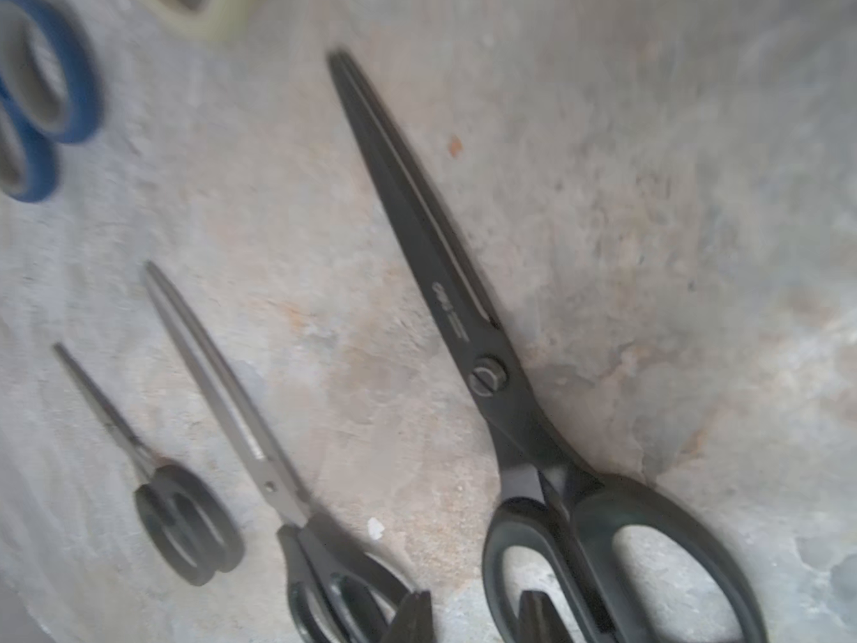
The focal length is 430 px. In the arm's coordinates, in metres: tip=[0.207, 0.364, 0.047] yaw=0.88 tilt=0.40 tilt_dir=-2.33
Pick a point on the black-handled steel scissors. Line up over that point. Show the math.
Black-handled steel scissors: at (563, 511)
Spot straight below the gripper: (530, 490)
Offset right in the image ≈ 0.010 m
Offset up in the image ≈ -0.003 m
Image right, in the arm's axes = (cos(yaw), sin(yaw)) = (cos(0.88), sin(0.88)) = (0.637, 0.771)
Image up, in the arm's axes = (-sin(yaw), cos(yaw)) = (-0.771, 0.637)
Move = offset right × image right + offset up × image up = 0.010 × (0.637, 0.771) + (-0.003) × (-0.771, 0.637) = (0.009, 0.006) m
Target = tip + move = (0.207, 0.364) + (0.009, 0.006) = (0.216, 0.370) m
Distance to move = √(0.009² + 0.006²) = 0.011 m
Lined up before the move (within 0.02 m)? 0.011 < 0.02, so yes
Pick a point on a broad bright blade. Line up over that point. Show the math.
Broad bright blade: at (244, 426)
Spot straight below the gripper: (530, 490)
Offset right in the image ≈ -0.118 m
Offset up in the image ≈ -0.011 m, after correcting for the viewing angle (in raw pixels, the point is above the landing spot)
Image right, in the arm's axes = (cos(yaw), sin(yaw)) = (cos(0.88), sin(0.88)) = (0.637, 0.771)
Image up, in the arm's axes = (-sin(yaw), cos(yaw)) = (-0.771, 0.637)
Move = offset right × image right + offset up × image up = -0.118 × (0.637, 0.771) + (-0.011) × (-0.771, 0.637) = (-0.067, -0.098) m
Target = tip + move = (0.207, 0.364) + (-0.067, -0.098) = (0.140, 0.266) m
Distance to move = √((-0.067)² + (-0.098)²) = 0.119 m
Lined up before the move (within 0.02 m)? 0.119 ≥ 0.02, so no
